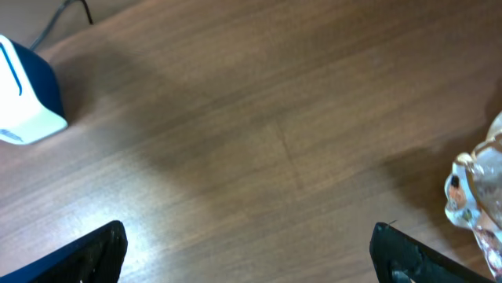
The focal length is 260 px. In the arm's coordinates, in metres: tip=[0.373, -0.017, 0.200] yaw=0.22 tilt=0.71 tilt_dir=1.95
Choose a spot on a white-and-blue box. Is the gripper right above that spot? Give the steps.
White-and-blue box: pixel (23, 93)
Going straight down, the gripper lands at: (274, 219)
Gap right in the image: about -0.316 m
Gap up in the image: about 0.152 m
Image right, in the arm's axes = (cos(yaw), sin(yaw)) = (cos(0.22), sin(0.22)) = (0.976, 0.218)
Image up, in the arm's axes = (-sin(yaw), cos(yaw)) = (-0.218, 0.976)
Move = gap right * image right + gap up * image up = -0.316 * (0.976, 0.218) + 0.152 * (-0.218, 0.976) = (-0.342, 0.079) m
New position = tip + move = (0.373, -0.017) + (-0.342, 0.079) = (0.031, 0.062) m
Length of the move = sqrt((-0.342)^2 + 0.079^2) = 0.351 m
Lined up (within 0.02 m)? 0.351 >= 0.02, so no
